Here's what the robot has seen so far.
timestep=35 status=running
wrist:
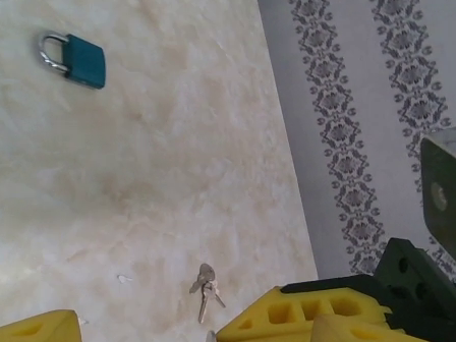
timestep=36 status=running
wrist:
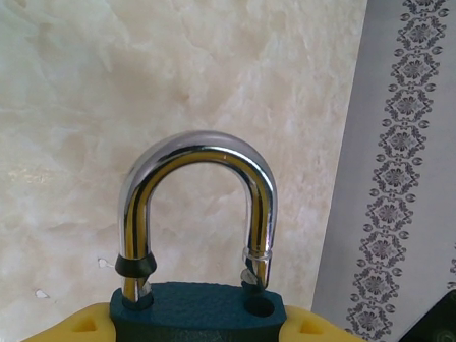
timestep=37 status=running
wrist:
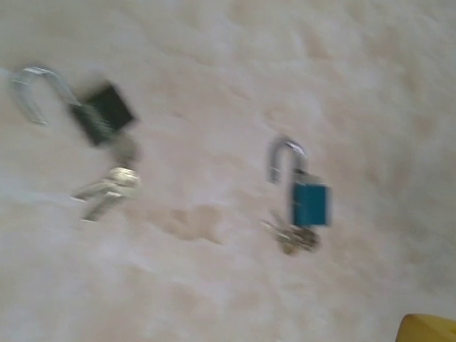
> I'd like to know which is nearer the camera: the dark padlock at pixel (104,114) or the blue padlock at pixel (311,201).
the dark padlock
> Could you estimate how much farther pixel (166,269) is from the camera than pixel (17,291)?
59 millimetres
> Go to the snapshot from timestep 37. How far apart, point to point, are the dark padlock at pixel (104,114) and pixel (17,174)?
60 millimetres
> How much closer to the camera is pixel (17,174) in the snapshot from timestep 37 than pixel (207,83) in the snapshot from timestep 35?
303 millimetres
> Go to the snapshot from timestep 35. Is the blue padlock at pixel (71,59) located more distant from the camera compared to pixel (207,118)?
nope
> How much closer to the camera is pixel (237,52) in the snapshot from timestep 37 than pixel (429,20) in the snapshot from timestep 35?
357 millimetres
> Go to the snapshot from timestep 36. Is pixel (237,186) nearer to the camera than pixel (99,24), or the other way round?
pixel (99,24)
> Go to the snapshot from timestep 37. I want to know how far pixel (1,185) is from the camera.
205 millimetres
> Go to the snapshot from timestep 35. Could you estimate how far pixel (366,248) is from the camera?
718 millimetres
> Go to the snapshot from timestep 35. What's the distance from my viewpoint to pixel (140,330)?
320 millimetres
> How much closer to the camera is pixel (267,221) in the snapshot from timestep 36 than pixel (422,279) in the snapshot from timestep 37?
386 millimetres
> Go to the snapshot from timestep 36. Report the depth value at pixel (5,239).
232 millimetres
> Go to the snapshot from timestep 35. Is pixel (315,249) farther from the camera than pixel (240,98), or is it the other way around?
pixel (315,249)
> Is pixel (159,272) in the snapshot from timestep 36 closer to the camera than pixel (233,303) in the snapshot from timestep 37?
nope
